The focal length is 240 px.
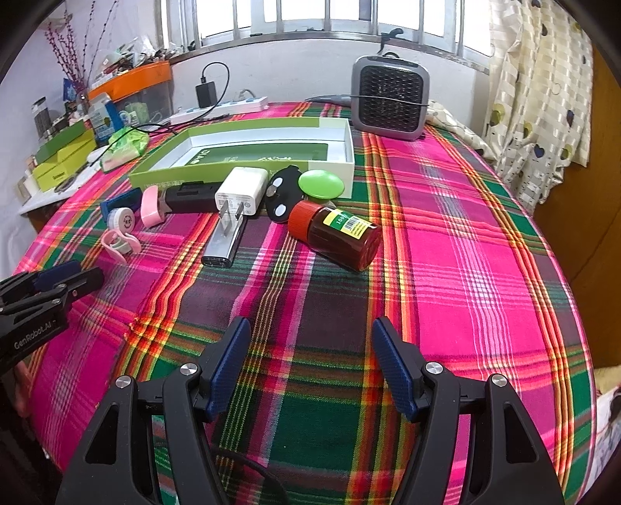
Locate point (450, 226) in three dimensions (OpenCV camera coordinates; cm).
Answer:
(12.2, -3.0, 18.0)

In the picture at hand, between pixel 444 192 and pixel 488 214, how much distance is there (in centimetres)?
5.4

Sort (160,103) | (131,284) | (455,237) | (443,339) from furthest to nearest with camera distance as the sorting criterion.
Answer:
(160,103), (455,237), (131,284), (443,339)

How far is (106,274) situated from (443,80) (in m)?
0.883

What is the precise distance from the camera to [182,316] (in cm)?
12.9

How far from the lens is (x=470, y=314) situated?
0.408 feet

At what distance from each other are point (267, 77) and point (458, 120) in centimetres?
62.5

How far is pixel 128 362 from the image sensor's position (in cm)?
10.5

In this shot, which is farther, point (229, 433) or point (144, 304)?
point (144, 304)

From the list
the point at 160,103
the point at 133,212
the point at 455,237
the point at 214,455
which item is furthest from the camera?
the point at 160,103

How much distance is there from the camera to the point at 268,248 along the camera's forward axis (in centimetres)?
16.7

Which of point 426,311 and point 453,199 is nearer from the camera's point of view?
point 426,311

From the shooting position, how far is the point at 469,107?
1.717 ft

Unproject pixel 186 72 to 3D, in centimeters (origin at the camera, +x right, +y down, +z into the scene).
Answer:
(-41.1, -63.2, 53.3)

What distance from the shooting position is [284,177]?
0.182m

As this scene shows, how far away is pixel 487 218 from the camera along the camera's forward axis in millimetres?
190

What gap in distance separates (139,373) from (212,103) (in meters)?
0.604

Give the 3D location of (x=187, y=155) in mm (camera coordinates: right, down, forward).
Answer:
(-178, -154, 293)

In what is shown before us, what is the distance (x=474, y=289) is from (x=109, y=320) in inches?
10.24

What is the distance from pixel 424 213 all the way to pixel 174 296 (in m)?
0.208

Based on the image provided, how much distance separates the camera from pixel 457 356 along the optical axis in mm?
107

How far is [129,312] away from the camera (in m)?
0.128

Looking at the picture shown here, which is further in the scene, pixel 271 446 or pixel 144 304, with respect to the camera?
pixel 144 304
